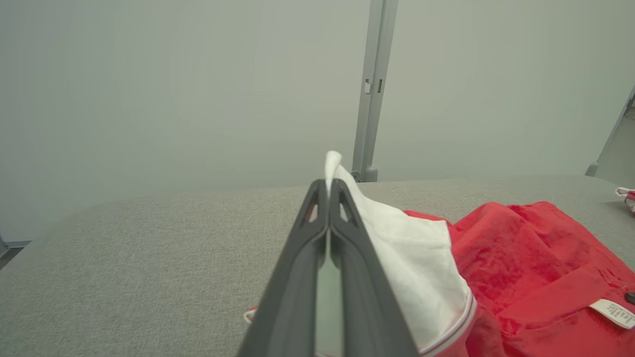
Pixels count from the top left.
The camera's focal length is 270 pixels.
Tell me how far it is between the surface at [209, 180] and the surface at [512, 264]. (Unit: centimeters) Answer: 69.0 cm
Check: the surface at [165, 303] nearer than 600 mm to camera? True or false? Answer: True
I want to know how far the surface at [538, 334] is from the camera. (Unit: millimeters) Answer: 208 mm
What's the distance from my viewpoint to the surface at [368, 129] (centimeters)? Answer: 77.1 cm
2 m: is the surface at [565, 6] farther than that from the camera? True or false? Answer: False
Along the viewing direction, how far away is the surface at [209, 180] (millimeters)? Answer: 738 mm
